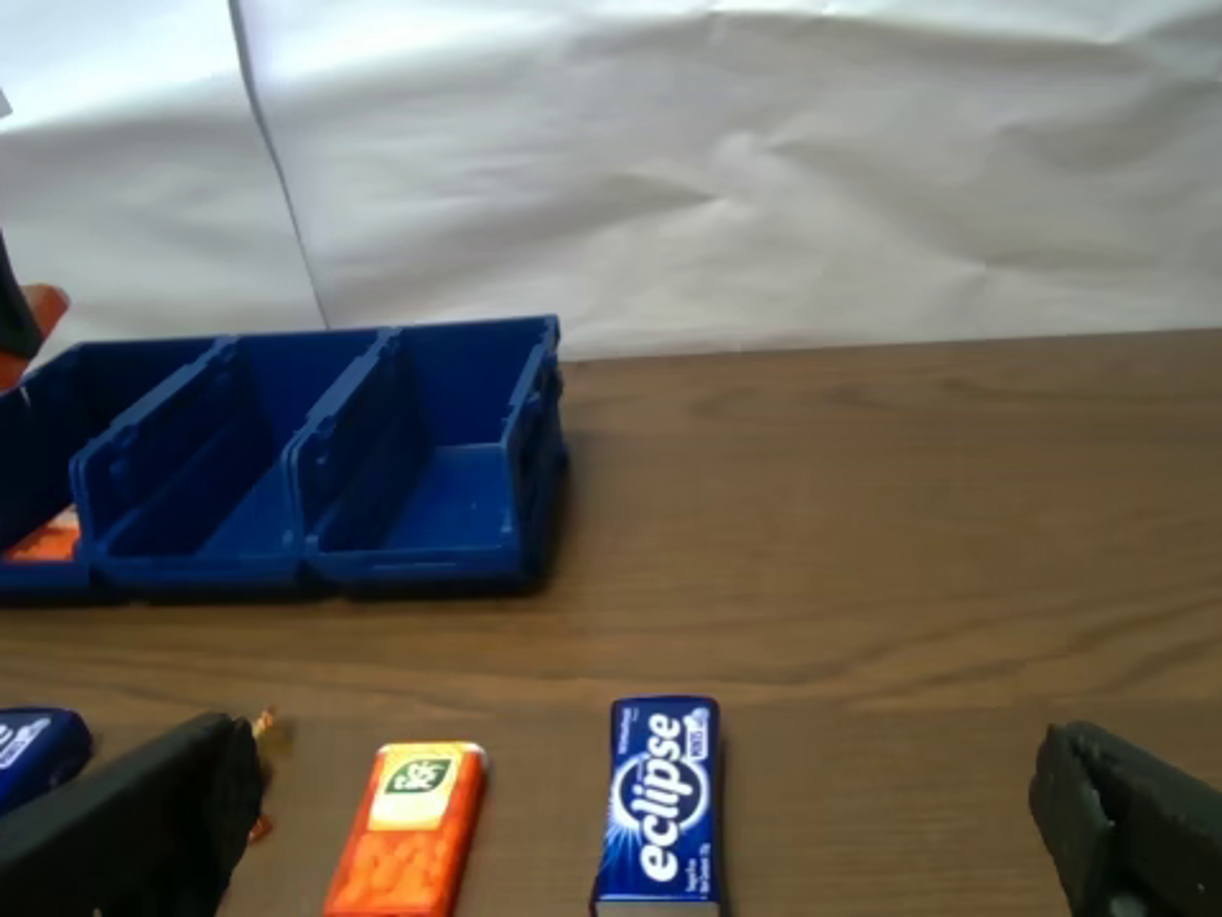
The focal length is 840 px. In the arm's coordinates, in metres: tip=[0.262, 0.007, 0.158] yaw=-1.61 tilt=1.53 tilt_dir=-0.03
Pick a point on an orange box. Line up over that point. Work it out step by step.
Orange box: at (418, 829)
Going straight down, the gripper lands: below the picture
Gap right in the picture: about -0.092 m
Gap up in the picture: about 0.098 m
Picture right, in the arm's axes = (cos(yaw), sin(yaw)) = (cos(-1.61), sin(-1.61)) = (-0.039, -0.999)
Picture up, in the arm's axes = (-sin(yaw), cos(yaw)) = (0.999, -0.039)
Move = gap right * picture right + gap up * picture up = -0.092 * (-0.039, -0.999) + 0.098 * (0.999, -0.039) = (0.101, 0.088) m
New position = tip + move = (0.262, 0.007) + (0.101, 0.088) = (0.363, 0.095) m
Distance to move = sqrt(0.101^2 + 0.088^2) = 0.134 m
Lined up to begin with (within 0.02 m)? 0.134 >= 0.02, so no
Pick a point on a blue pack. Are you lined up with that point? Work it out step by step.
Blue pack: at (660, 803)
Going straight down, the gripper lands: below the picture
Gap right in the picture: about -0.013 m
Gap up in the picture: about 0.095 m
Picture right, in the arm's axes = (cos(yaw), sin(yaw)) = (cos(-1.61), sin(-1.61)) = (-0.039, -0.999)
Picture up, in the arm's axes = (-sin(yaw), cos(yaw)) = (0.999, -0.039)
Move = gap right * picture right + gap up * picture up = -0.013 * (-0.039, -0.999) + 0.095 * (0.999, -0.039) = (0.095, 0.009) m
New position = tip + move = (0.262, 0.007) + (0.095, 0.009) = (0.357, 0.016) m
Distance to move = sqrt(0.095^2 + 0.009^2) = 0.095 m
Lined up (within 0.02 m)? 0.095 >= 0.02, so no
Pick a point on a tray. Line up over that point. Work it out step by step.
Tray: at (434, 520)
Going straight down, the gripper lands: below the picture
Gap right in the picture: about -0.140 m
Gap up in the picture: about 0.295 m
Picture right, in the arm's axes = (cos(yaw), sin(yaw)) = (cos(-1.61), sin(-1.61)) = (-0.039, -0.999)
Picture up, in the arm's axes = (-sin(yaw), cos(yaw)) = (0.999, -0.039)
Move = gap right * picture right + gap up * picture up = -0.140 * (-0.039, -0.999) + 0.295 * (0.999, -0.039) = (0.300, 0.128) m
New position = tip + move = (0.262, 0.007) + (0.300, 0.128) = (0.562, 0.135) m
Distance to move = sqrt(0.300^2 + 0.128^2) = 0.326 m
Lined up to begin with (within 0.02 m)? 0.326 >= 0.02, so no
